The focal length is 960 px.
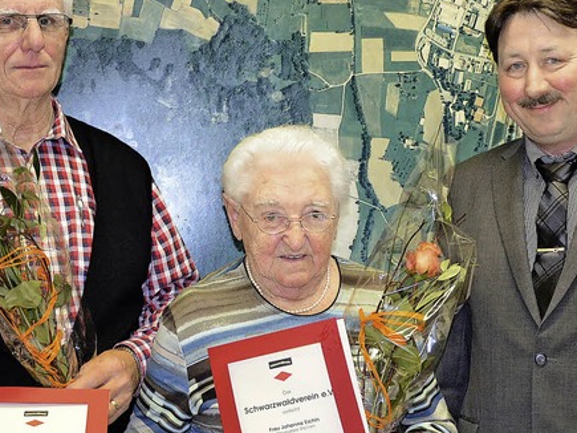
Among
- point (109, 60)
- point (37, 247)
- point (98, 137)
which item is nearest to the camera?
point (37, 247)

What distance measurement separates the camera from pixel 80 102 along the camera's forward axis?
8.99ft

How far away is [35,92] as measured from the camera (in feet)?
6.59

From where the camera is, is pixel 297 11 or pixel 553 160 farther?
pixel 297 11

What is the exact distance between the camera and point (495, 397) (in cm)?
212

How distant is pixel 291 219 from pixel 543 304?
2.12ft

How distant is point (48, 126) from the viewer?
210cm

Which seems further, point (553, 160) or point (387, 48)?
point (387, 48)

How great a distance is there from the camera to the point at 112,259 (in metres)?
2.03

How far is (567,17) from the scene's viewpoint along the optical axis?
6.98 feet

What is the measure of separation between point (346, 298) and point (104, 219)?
554 mm

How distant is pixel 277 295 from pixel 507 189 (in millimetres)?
662

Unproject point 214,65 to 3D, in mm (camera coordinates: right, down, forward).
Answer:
(-212, -429, 2747)

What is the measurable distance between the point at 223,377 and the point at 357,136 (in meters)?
1.24

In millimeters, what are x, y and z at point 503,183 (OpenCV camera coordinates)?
(504, -76, 2251)

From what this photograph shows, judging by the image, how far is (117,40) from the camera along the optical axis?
2.72 m

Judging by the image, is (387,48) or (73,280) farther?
(387,48)

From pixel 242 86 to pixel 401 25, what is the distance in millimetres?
494

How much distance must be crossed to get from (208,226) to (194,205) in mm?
75

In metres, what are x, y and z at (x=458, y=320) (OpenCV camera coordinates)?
(0.40, 0.24, 2.23)

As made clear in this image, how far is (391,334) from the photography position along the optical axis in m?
1.78

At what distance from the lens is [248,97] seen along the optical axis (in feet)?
9.06

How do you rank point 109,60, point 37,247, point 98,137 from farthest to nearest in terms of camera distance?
point 109,60 > point 98,137 > point 37,247
